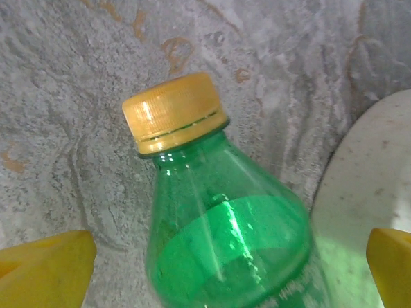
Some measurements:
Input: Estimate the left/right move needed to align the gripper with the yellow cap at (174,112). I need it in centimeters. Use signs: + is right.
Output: -1.5
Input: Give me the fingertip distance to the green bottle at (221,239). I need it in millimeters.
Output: 17
